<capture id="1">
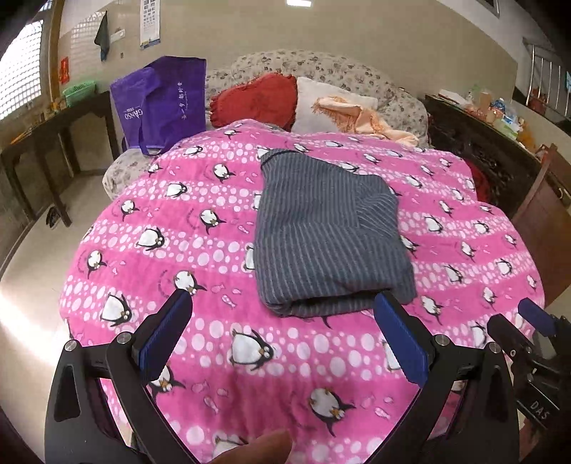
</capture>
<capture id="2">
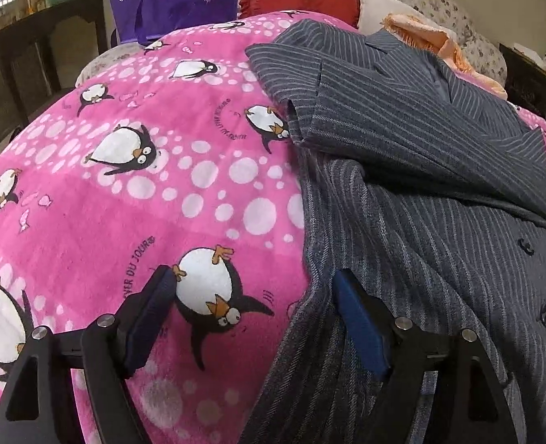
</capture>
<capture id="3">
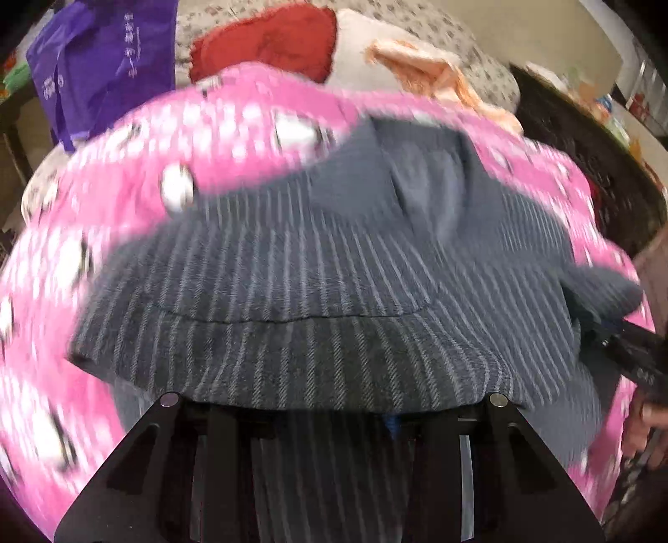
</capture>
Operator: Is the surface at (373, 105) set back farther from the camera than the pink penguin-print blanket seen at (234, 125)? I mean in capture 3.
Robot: Yes.
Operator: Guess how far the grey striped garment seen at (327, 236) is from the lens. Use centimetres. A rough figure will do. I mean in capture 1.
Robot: 28 cm.
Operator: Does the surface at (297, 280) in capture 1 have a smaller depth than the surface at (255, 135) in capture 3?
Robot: No.
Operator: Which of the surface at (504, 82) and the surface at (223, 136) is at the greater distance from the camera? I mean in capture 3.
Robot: The surface at (504, 82).
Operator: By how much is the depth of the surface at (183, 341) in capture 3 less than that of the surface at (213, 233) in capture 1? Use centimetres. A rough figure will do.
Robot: 25 cm.
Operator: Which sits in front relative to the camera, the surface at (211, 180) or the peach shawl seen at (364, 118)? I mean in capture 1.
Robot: The surface at (211, 180).
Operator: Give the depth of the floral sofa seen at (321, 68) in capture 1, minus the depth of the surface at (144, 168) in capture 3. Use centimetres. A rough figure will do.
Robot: 68 cm.
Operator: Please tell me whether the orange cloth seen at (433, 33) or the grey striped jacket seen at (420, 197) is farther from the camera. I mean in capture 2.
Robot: The orange cloth.
